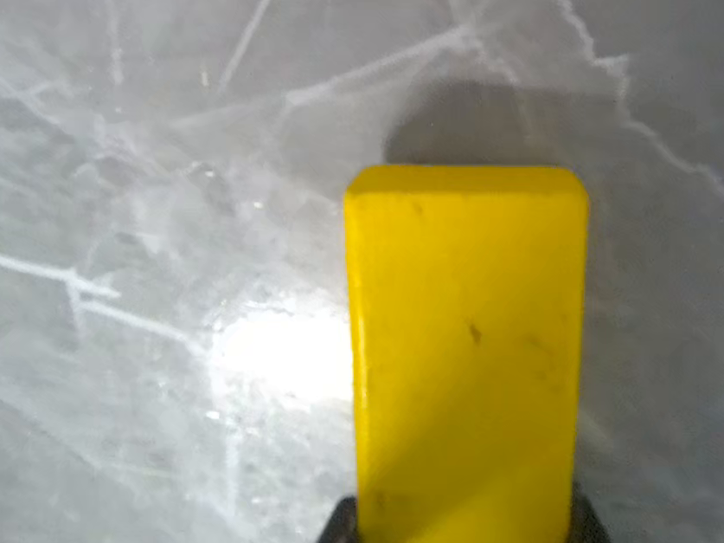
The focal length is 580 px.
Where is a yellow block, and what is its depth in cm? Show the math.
Position in the image: (468, 241)
Edge pixels: (357, 448), (573, 448)
Size in the image = 573 - 357 = 216 px
Real size ~ 2.8 cm
Distance = focal length * real size / size in the image = 580 * 2.8 / 216 = 7.5 cm
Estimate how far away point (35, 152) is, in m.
0.095
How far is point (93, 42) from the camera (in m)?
0.089
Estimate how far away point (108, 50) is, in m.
0.089
